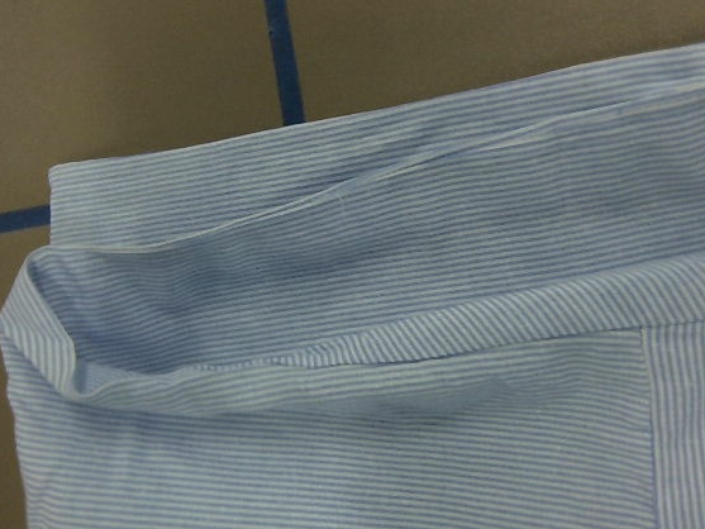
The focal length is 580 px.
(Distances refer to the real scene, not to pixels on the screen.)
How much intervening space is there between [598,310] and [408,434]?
0.264 ft

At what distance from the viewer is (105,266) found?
0.244 metres

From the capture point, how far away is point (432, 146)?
0.223 metres

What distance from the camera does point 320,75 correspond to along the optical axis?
0.245m

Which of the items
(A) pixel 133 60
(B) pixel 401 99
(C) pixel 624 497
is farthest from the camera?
(A) pixel 133 60

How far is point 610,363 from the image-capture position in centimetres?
20.1

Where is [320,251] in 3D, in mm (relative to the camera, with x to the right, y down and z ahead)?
(-12, -5, 229)

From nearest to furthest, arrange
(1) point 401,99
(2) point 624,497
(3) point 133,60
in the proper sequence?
1. (2) point 624,497
2. (1) point 401,99
3. (3) point 133,60

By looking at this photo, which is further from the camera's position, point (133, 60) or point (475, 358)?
point (133, 60)

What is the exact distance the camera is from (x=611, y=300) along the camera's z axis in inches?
7.82

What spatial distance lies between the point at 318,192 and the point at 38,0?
0.181 meters

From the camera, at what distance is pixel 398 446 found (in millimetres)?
216

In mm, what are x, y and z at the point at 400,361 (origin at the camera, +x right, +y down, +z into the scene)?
(17, 35, 210)

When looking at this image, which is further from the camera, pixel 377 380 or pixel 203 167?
pixel 203 167

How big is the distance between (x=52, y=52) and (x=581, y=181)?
0.246 m

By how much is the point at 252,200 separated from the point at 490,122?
3.95 inches

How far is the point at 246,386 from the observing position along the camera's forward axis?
22.4 cm

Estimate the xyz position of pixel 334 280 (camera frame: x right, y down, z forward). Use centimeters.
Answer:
(-0.7, 0.6, 23.1)

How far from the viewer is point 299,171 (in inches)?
9.38

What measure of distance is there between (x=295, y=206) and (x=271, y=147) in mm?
35

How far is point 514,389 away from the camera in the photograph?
205mm

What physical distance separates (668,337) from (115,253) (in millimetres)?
211

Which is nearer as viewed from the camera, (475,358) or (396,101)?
(475,358)
